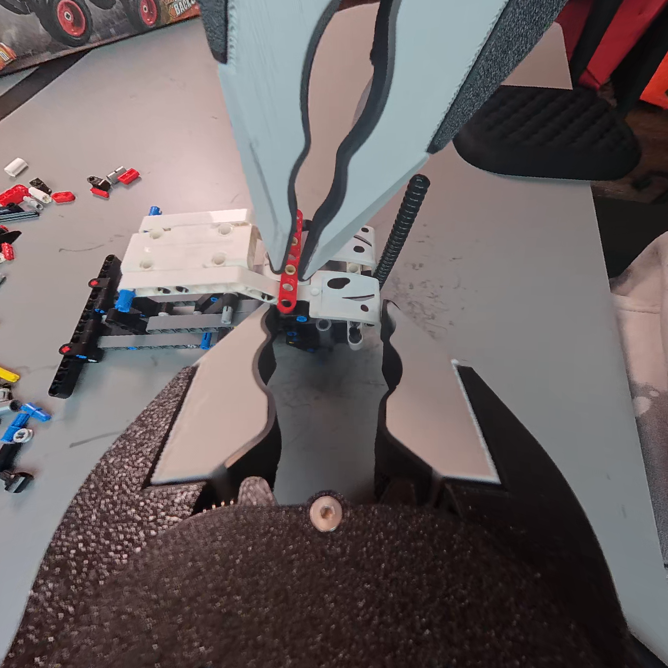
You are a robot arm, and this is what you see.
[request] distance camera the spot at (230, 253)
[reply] 120 millimeters
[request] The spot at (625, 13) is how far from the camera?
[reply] 628 millimeters
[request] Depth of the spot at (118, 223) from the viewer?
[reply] 232 millimeters
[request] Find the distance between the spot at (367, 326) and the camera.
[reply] 202 millimeters
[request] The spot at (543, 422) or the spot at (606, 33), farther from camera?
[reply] the spot at (606, 33)
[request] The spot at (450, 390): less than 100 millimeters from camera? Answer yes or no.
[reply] yes
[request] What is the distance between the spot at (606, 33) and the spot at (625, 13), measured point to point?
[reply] 38 millimeters
